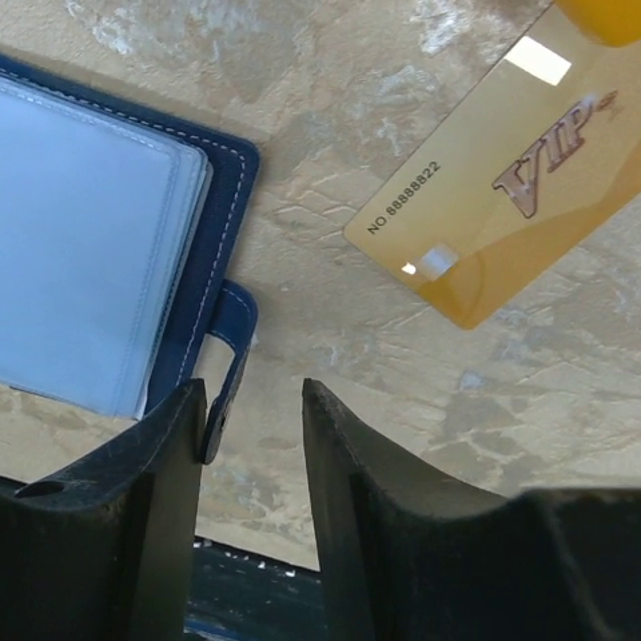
Input: Do we move right or left to line up with the wallet?
A: left
B: right
Output: A
Input: How far to the left or right of where the gripper is pointing is the amber credit card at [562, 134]?
A: 7.8 cm to the left
B: 7.8 cm to the right
Output: B
Input: What's the approach-axis offset to the amber credit card from the fingertips?
A: 0.8 cm
B: 1.4 cm
C: 3.9 cm
D: 2.3 cm
Output: C
Input: If the end effector travels 4.4 cm straight along where it's pointed, does it stop short of the wallet?
A: Yes
B: No
Output: B
